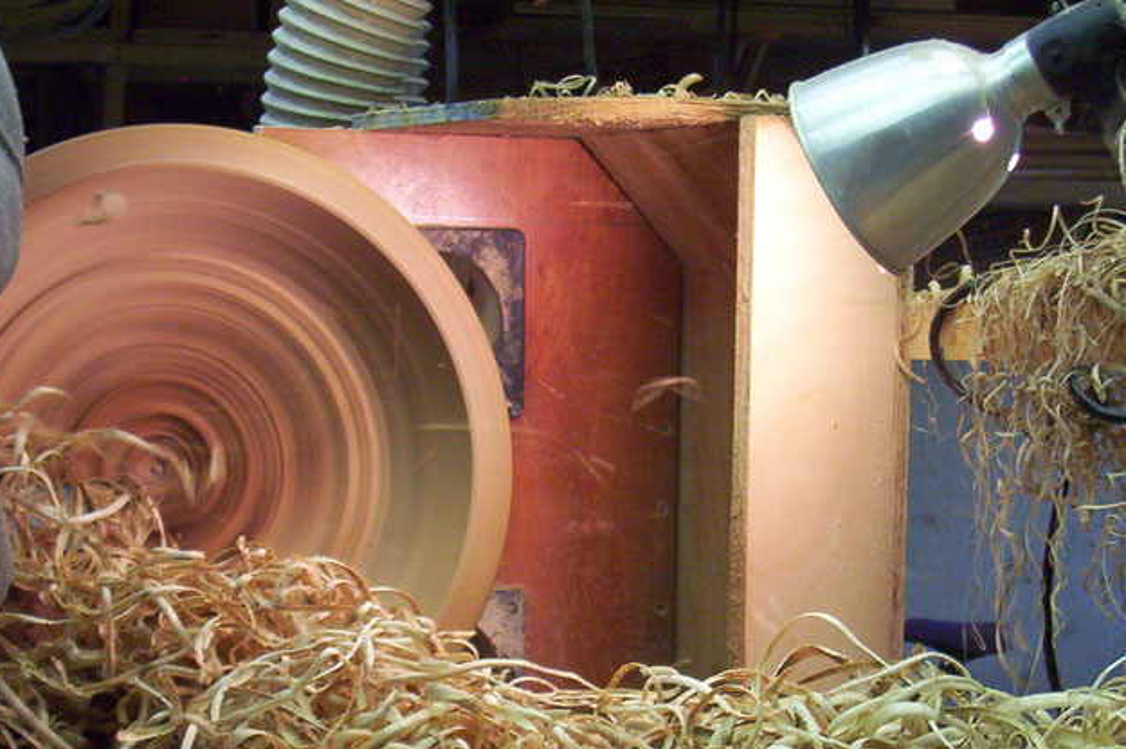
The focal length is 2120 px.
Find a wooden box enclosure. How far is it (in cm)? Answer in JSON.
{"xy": [662, 310], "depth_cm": 198.8}
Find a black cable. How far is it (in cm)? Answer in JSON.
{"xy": [1051, 591], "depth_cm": 163.4}
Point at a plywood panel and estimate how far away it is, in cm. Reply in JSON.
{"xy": [570, 379], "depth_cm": 197.7}
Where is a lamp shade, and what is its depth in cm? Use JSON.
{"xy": [916, 139], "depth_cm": 136.0}
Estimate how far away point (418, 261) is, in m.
1.755
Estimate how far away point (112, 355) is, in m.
1.764
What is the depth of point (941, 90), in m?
1.357
